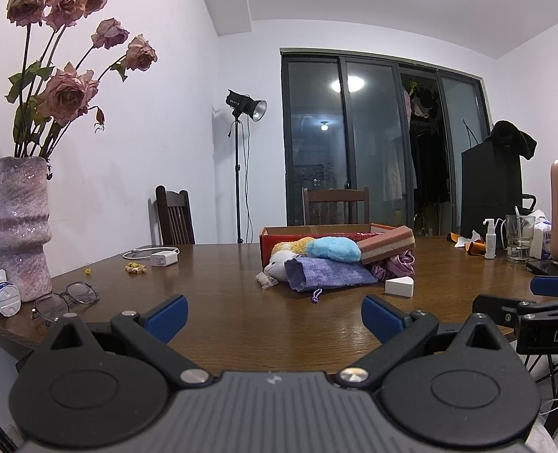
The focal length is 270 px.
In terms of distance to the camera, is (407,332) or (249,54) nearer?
(407,332)

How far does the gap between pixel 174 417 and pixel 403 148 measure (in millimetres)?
2716

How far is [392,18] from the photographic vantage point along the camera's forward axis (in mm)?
1946

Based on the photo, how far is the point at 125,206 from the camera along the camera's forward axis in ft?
2.745

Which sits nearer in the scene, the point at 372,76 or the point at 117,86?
the point at 117,86

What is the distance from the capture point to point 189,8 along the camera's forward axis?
50.65 inches

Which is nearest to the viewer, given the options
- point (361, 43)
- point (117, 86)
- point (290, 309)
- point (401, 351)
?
point (401, 351)

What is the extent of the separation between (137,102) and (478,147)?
1.230m

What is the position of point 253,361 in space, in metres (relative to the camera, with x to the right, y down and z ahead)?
(-0.022, 0.118, 0.217)

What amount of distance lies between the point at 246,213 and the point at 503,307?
7.162ft

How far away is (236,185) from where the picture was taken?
6.796 feet

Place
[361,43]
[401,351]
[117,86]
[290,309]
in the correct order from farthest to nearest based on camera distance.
[361,43] → [117,86] → [290,309] → [401,351]

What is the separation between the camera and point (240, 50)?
215.3 cm

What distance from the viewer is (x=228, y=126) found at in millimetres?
2196

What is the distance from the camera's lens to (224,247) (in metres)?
0.900

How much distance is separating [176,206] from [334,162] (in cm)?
158.7

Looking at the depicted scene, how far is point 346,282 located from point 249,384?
373mm

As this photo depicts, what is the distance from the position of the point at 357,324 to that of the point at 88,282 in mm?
495

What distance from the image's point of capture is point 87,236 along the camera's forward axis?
61.9 cm

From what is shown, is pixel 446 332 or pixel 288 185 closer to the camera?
pixel 446 332

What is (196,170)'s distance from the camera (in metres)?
1.743

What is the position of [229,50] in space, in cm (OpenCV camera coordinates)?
(-45.6, -165.5, 214.8)

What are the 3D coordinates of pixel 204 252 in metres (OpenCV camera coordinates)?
(-0.224, 0.077, 0.800)
